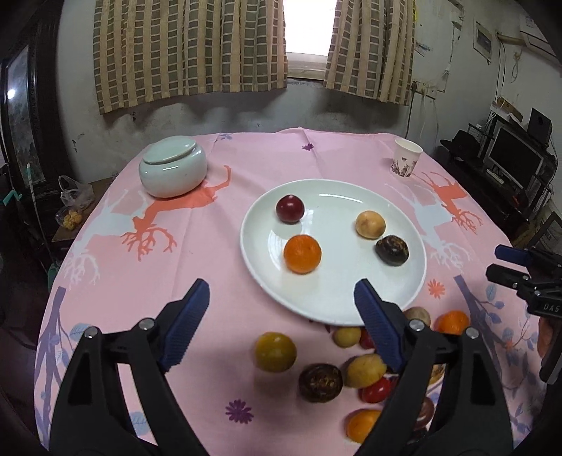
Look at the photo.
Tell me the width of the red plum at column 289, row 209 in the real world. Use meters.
0.041
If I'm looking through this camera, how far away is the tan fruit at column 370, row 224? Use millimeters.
288
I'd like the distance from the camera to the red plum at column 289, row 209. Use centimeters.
30.2
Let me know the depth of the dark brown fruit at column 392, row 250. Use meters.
0.257
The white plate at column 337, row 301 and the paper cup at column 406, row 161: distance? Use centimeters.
36.7
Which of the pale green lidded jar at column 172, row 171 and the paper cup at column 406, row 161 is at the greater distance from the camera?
paper cup
